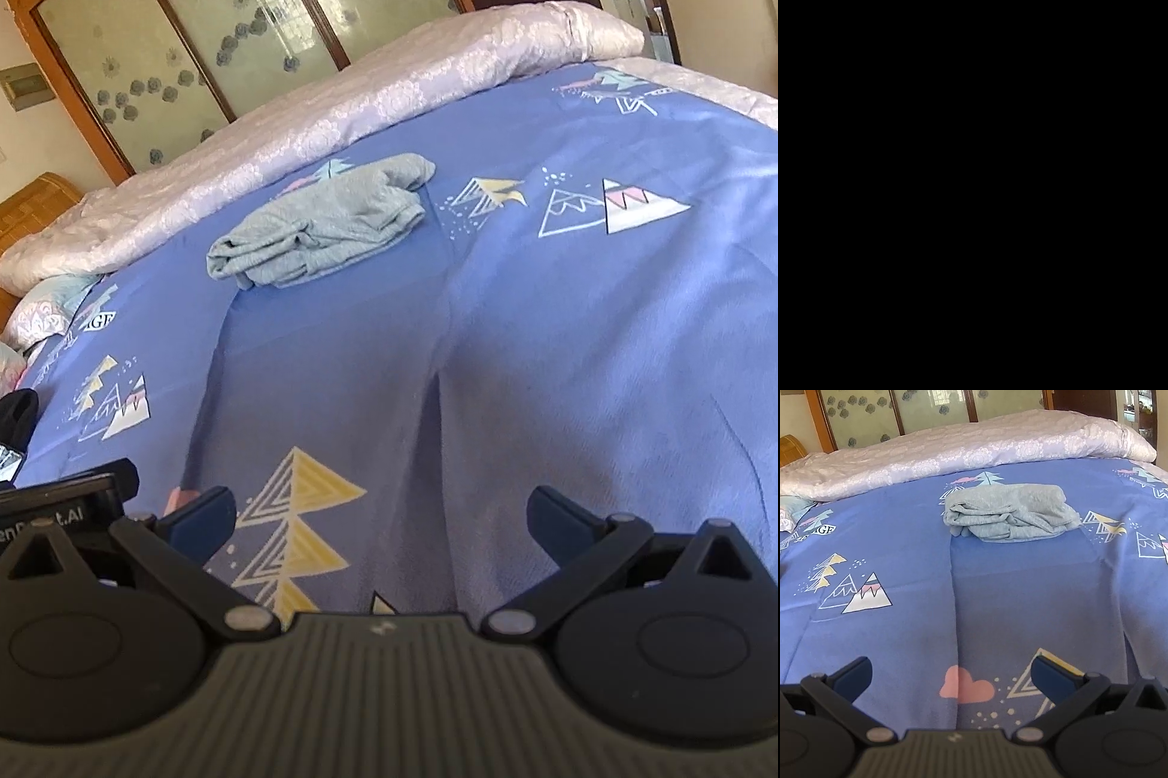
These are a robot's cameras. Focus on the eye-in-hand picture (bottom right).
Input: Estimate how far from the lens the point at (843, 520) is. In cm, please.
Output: 67 centimetres, roughly.
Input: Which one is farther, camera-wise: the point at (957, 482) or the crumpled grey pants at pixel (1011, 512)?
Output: The point at (957, 482) is more distant.
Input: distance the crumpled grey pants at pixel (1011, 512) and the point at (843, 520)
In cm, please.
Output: My estimate is 53 centimetres.
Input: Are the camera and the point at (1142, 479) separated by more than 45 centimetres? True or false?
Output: True
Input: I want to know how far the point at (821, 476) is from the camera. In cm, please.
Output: About 96 centimetres from the camera.
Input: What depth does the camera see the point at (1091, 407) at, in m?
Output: 1.88 metres, roughly.
